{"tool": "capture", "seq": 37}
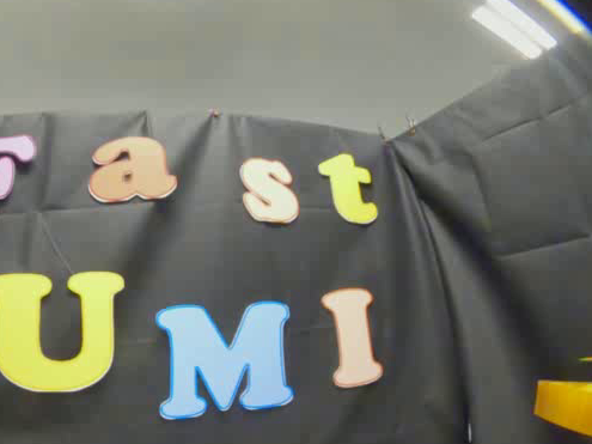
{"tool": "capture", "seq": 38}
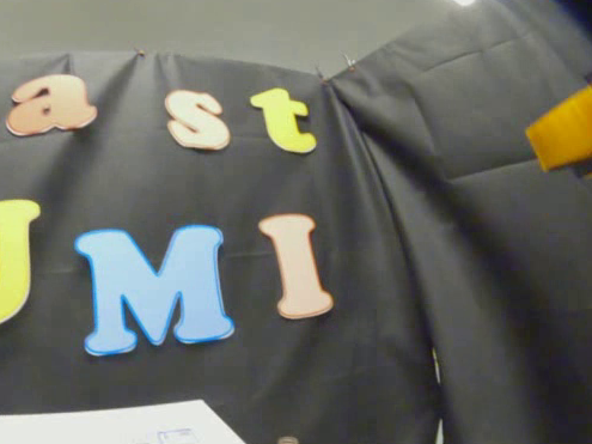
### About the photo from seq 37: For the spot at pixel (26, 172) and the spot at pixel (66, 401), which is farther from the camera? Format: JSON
{"value": "spot at pixel (26, 172)"}

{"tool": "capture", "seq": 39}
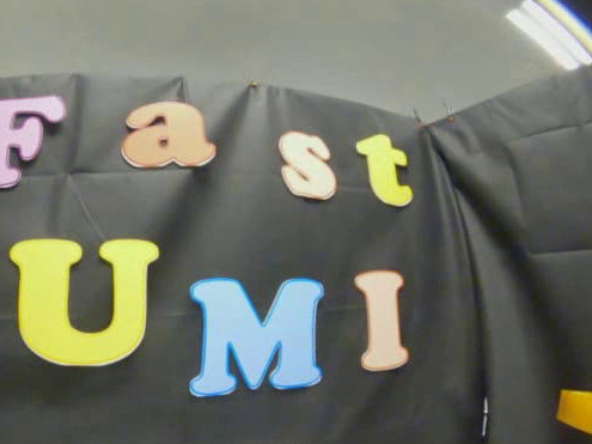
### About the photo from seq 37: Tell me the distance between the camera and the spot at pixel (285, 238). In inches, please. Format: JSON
{"value_in": 46.1}

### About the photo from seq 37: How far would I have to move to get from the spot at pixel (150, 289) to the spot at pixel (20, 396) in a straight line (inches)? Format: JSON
{"value_in": 17.7}

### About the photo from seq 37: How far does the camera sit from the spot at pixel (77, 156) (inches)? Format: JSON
{"value_in": 40.4}

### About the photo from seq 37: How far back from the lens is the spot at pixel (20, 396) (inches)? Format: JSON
{"value_in": 23.5}

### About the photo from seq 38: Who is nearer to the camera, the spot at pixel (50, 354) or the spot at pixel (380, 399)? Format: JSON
{"value": "spot at pixel (50, 354)"}

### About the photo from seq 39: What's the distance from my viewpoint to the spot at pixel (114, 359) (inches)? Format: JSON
{"value_in": 28.4}

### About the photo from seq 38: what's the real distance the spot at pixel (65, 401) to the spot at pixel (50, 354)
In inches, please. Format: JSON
{"value_in": 4.9}

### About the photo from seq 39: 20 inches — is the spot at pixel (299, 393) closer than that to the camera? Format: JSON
{"value": false}

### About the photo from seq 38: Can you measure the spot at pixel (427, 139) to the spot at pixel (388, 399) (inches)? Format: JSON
{"value_in": 34.7}

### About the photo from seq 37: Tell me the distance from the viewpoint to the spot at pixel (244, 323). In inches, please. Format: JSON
{"value_in": 38.3}

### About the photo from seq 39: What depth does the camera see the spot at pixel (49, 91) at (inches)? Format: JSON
{"value_in": 38.1}

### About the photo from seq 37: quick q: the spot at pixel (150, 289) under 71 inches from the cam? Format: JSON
{"value": true}

